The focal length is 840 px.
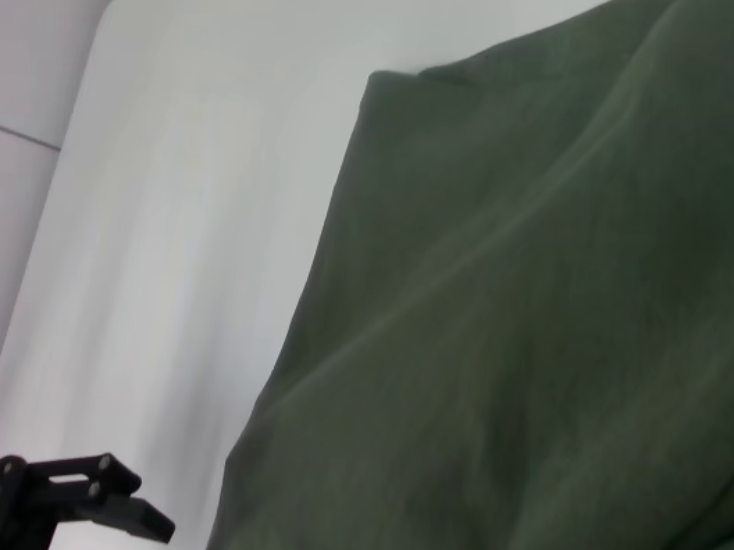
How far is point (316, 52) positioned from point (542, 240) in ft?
0.761

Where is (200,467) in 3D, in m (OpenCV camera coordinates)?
(-0.087, 0.101, 0.444)

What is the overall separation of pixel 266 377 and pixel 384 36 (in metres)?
0.179

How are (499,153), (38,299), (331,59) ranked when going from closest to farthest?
(499,153)
(331,59)
(38,299)

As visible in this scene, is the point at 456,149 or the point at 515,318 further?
the point at 456,149

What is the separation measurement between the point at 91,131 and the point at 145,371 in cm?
33.8

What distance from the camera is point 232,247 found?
0.486m

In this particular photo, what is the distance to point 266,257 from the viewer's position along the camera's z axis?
451 mm

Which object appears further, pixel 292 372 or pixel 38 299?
pixel 38 299

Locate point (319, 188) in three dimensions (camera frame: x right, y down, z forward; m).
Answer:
(-0.024, -0.044, 0.426)

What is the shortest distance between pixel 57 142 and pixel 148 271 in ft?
1.198

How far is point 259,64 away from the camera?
1.727 ft

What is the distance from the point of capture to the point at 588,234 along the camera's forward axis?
27.2 cm

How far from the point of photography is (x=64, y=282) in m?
0.722

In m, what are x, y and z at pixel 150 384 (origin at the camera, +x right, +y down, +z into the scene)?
(-0.133, 0.067, 0.522)

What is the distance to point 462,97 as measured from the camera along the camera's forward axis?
35.1 cm

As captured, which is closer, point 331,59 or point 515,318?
point 515,318

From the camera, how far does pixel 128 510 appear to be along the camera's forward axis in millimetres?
390

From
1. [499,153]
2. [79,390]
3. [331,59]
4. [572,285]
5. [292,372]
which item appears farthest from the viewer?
[79,390]

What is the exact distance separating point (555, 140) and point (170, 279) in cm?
31.5

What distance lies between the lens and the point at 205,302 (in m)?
0.495

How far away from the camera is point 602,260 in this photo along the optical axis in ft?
0.868

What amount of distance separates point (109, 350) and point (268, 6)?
0.854ft
